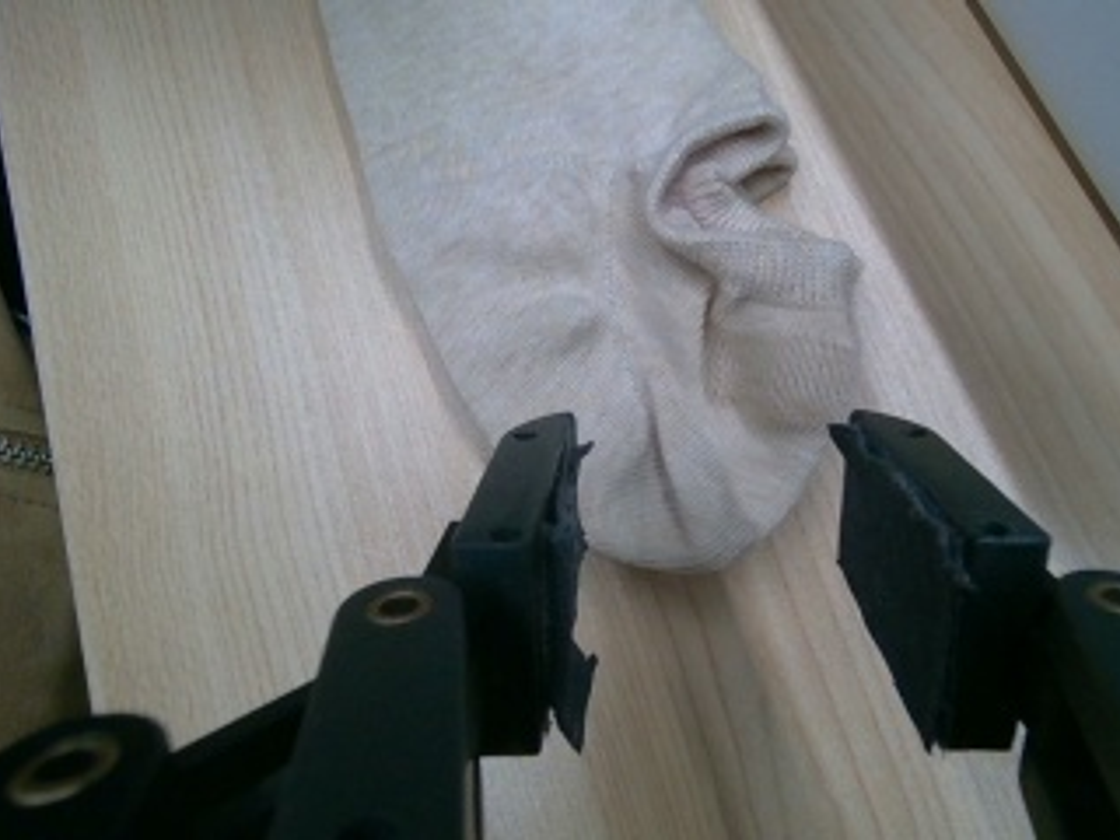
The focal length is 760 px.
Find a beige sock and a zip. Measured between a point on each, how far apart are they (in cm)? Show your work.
Beige sock: at (568, 120), depth ≈ 16.9 cm
Zip: at (12, 449), depth ≈ 18.0 cm
Offset across the image ≈ 15.3 cm
Depth offset = 18.0 - 16.9 = 1.1 cm
Straight-line distance = √(offset across the image² + depth offset²) = √(15.3² + 1.1²) = 15.3 cm
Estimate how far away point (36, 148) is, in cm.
17.2
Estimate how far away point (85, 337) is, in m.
0.16
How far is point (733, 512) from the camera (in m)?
0.14
